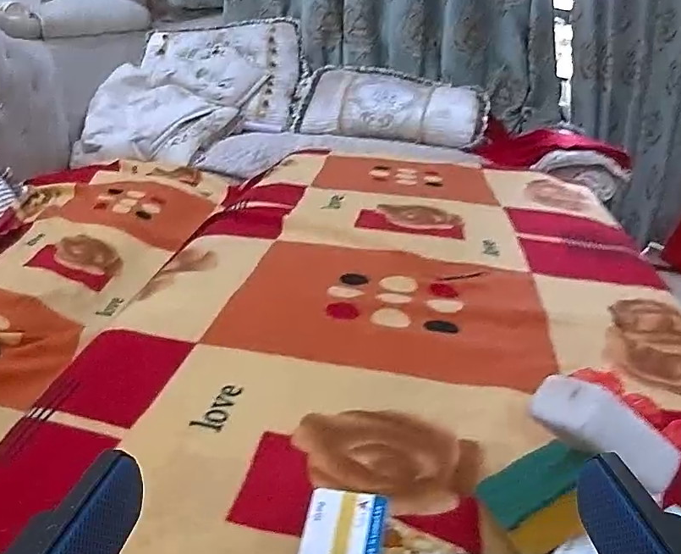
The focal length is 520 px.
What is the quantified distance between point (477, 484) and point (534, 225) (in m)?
0.567

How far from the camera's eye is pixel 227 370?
1.422ft

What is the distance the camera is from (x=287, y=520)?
0.975 ft

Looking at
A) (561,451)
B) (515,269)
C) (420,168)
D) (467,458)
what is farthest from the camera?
(420,168)

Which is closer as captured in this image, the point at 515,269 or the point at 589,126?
the point at 515,269

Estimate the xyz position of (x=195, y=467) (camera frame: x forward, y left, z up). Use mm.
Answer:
(333, 101, -129)

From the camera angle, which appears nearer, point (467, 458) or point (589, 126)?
point (467, 458)

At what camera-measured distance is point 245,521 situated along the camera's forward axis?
29.4cm

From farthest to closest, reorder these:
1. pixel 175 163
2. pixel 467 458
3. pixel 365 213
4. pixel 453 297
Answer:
1. pixel 175 163
2. pixel 365 213
3. pixel 453 297
4. pixel 467 458

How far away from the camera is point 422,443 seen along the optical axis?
0.363 meters

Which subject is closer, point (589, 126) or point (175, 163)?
point (175, 163)

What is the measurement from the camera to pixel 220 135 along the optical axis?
1.684 m

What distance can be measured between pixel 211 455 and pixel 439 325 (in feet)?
0.871

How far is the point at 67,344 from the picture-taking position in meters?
0.675

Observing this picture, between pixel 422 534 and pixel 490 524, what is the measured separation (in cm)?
5.4

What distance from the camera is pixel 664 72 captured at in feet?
5.876

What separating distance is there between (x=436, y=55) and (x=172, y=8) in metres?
1.195

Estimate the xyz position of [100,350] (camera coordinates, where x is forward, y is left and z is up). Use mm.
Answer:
(452, 227, -65)

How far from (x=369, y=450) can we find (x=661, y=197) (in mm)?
2244

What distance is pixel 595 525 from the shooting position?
9.3 centimetres

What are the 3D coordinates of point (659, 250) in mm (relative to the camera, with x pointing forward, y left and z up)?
(2079, -1460, 147)

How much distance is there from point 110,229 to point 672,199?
223.7 centimetres

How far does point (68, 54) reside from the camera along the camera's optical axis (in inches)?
59.52
